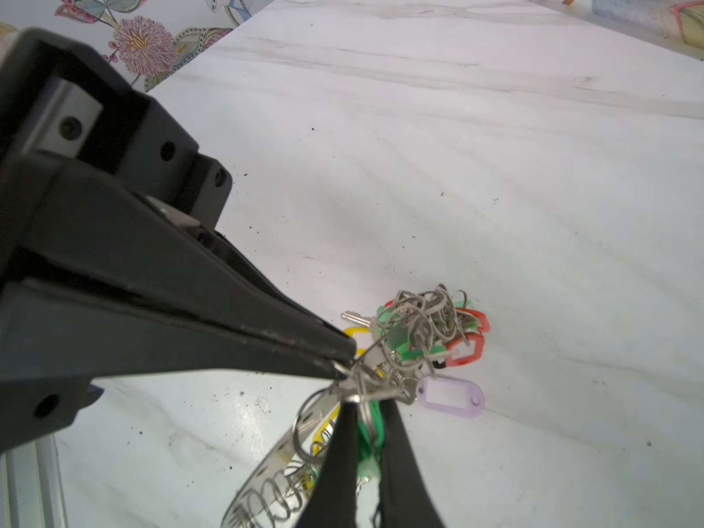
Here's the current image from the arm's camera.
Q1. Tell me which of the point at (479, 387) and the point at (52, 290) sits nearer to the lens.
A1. the point at (52, 290)

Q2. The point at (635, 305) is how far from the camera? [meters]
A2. 0.214 metres

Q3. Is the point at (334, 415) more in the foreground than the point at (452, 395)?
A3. yes

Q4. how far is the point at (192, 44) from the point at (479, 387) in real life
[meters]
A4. 0.684 metres

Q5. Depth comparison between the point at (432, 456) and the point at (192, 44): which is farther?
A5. the point at (192, 44)

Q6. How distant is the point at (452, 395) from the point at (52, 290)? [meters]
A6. 0.229 metres

